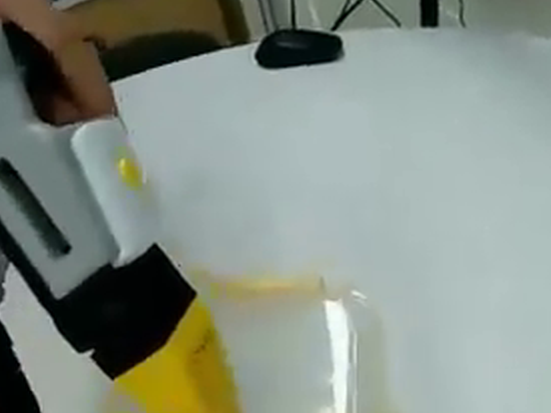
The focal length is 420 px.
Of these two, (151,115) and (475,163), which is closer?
(475,163)

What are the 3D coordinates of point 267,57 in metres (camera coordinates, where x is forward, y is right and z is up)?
(0.486, -0.009, 0.182)

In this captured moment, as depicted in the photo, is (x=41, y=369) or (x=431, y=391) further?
(x=41, y=369)

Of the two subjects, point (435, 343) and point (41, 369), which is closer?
point (435, 343)

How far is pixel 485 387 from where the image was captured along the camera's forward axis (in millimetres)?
196

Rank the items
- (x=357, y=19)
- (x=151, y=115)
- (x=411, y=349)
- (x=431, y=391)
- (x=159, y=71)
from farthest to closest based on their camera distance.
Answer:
(x=357, y=19), (x=159, y=71), (x=151, y=115), (x=411, y=349), (x=431, y=391)

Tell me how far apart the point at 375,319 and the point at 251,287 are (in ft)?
0.275

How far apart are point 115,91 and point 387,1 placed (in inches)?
54.06

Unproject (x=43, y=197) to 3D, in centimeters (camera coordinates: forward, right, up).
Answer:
(7.7, -4.7, 0.5)

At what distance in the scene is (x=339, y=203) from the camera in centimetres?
31.1

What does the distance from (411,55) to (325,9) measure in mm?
1416

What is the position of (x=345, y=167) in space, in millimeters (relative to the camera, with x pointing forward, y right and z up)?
(339, 56, 33)

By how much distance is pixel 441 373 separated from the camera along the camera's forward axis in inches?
8.17

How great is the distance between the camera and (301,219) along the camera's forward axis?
30.6 centimetres

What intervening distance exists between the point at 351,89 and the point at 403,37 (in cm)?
16.1

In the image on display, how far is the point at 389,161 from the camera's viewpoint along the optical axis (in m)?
0.336

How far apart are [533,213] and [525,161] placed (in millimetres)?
64

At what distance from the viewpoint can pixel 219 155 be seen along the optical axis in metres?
0.383

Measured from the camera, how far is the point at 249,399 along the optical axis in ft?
0.715

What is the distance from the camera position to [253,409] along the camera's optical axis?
21.3cm

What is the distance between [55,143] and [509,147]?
14.08 inches

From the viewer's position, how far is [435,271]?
255 mm

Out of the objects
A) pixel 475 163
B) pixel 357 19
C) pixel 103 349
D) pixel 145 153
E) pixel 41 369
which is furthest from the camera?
pixel 357 19
